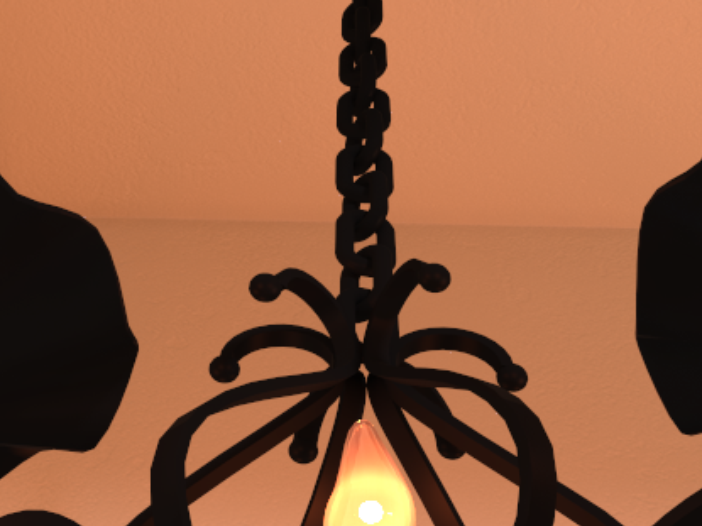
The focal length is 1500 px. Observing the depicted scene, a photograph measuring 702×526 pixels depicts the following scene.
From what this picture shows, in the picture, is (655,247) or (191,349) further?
(191,349)

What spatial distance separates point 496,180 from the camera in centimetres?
150

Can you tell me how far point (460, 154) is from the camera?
1.48 meters

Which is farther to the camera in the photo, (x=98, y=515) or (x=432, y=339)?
(x=98, y=515)

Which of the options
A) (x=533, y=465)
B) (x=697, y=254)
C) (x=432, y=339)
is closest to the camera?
(x=697, y=254)

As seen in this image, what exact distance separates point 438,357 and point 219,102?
1.09ft

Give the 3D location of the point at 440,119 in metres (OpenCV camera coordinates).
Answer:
(0.09, -0.14, 1.46)

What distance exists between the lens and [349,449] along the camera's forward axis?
62 cm

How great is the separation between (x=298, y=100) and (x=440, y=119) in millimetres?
139

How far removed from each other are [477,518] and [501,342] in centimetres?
23

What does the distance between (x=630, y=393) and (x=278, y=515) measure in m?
0.34

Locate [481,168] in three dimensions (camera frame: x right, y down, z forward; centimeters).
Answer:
(13, -9, 149)

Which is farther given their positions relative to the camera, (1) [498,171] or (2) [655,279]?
(1) [498,171]

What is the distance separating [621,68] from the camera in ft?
4.66

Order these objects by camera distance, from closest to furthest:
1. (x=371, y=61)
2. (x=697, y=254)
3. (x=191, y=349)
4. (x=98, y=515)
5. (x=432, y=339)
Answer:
(x=697, y=254) → (x=432, y=339) → (x=371, y=61) → (x=98, y=515) → (x=191, y=349)

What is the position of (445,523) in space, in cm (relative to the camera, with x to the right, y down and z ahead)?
(4, 11, 65)

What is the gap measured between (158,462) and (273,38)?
938mm

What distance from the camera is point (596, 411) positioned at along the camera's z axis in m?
1.29

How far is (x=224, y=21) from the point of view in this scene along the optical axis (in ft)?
4.56

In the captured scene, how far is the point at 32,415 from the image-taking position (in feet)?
1.32

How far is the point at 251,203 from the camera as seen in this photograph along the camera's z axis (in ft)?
4.99

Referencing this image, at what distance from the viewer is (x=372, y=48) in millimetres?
939

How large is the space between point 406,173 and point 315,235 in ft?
0.37
